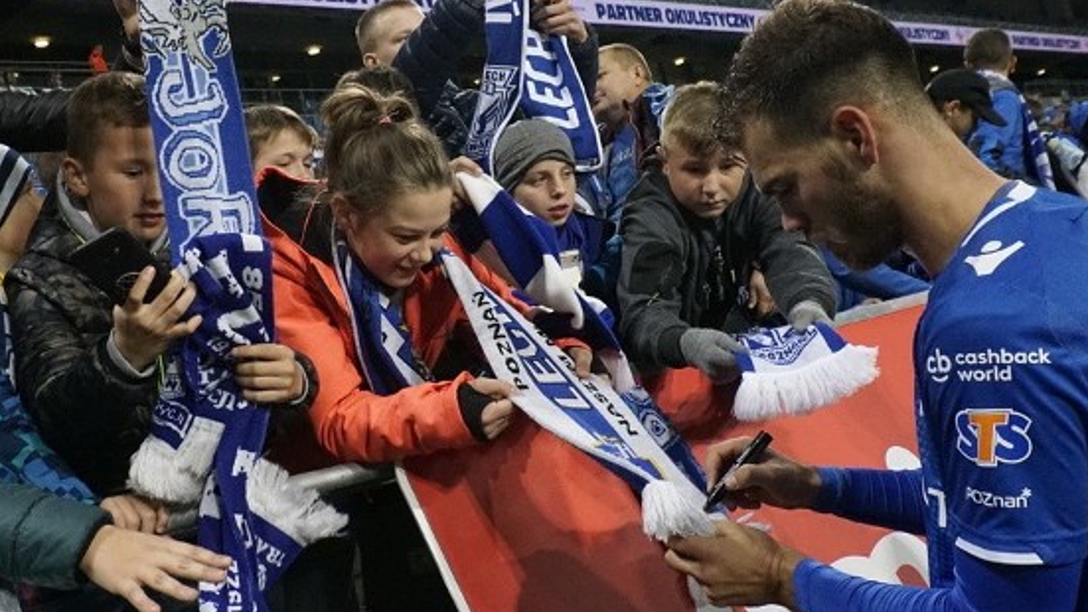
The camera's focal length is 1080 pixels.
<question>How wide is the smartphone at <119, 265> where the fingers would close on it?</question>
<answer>0.060 metres</answer>
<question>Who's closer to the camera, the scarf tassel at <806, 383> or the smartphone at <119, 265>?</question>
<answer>the smartphone</answer>
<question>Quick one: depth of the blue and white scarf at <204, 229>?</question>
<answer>1.029 metres</answer>
